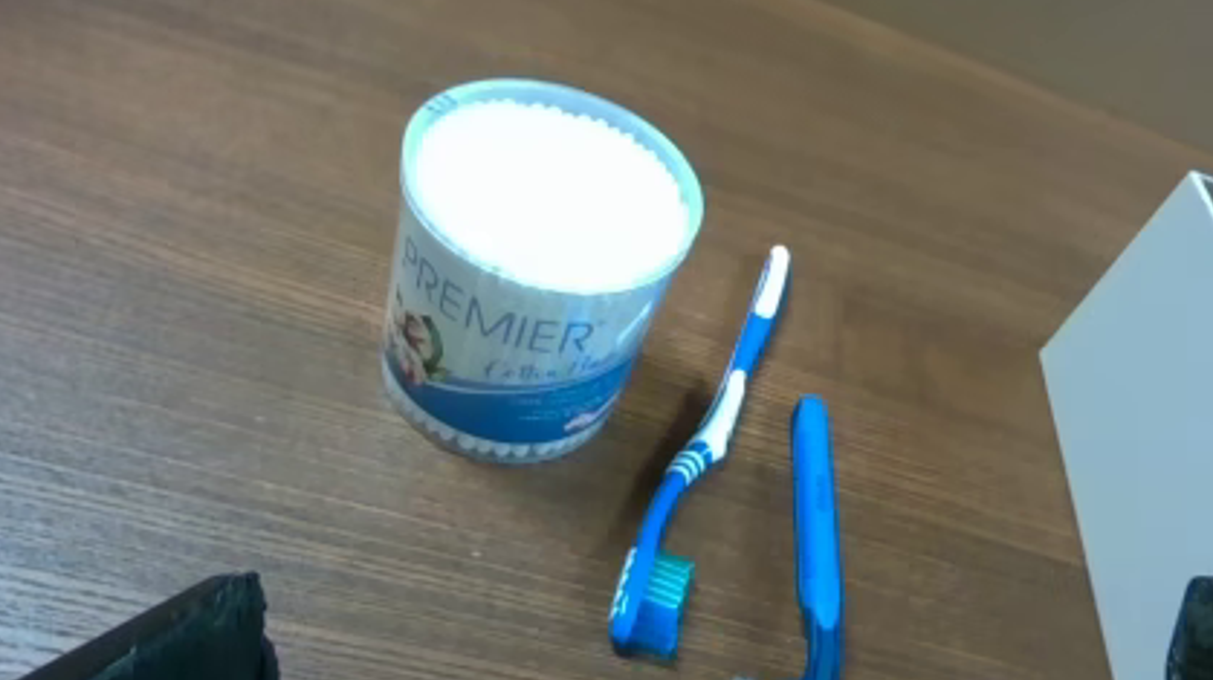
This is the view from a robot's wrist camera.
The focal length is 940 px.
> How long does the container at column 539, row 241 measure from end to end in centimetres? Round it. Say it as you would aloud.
eleven centimetres
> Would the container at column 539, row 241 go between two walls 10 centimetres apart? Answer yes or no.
yes
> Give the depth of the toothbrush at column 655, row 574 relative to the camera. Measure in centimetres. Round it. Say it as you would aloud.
twenty-five centimetres
